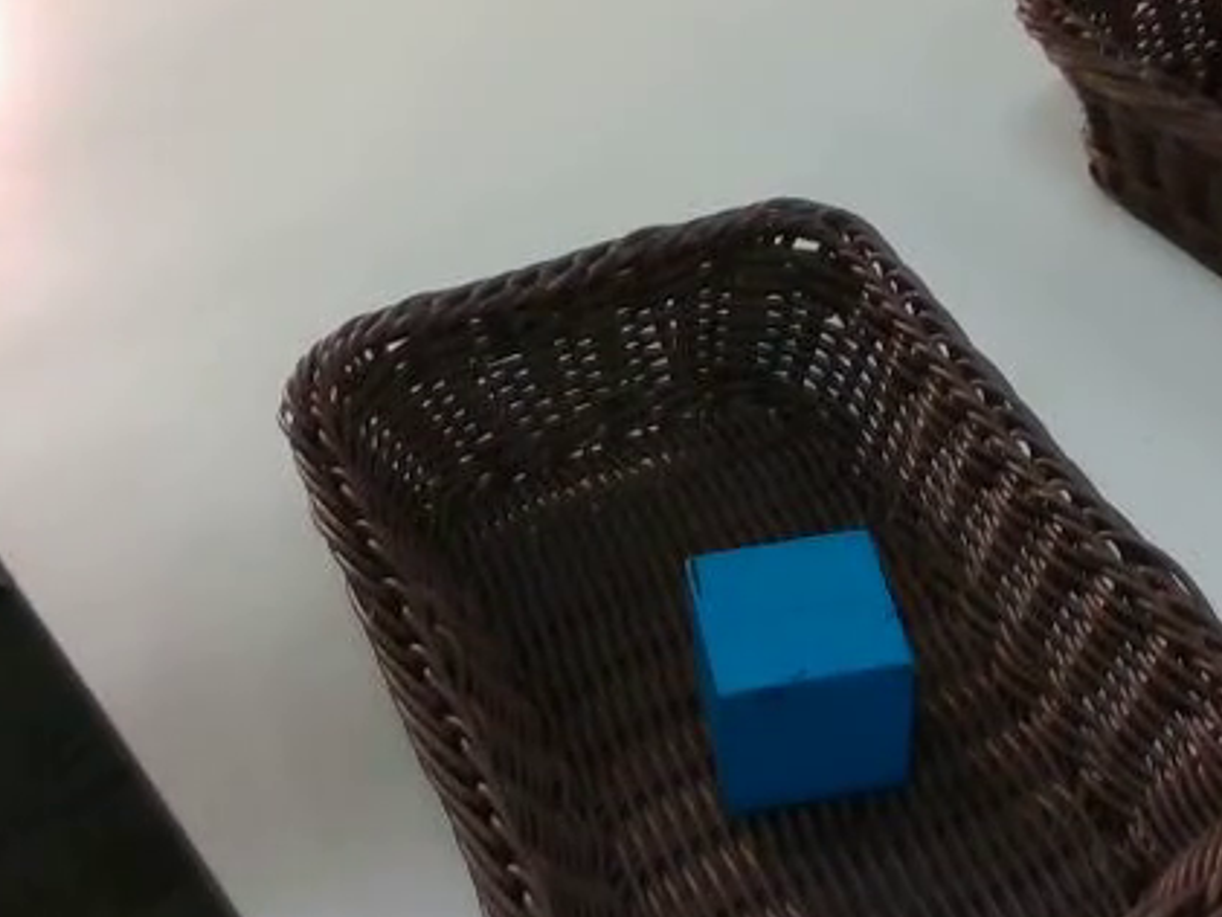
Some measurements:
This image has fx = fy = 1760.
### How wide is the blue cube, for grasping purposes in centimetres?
5.5 centimeters

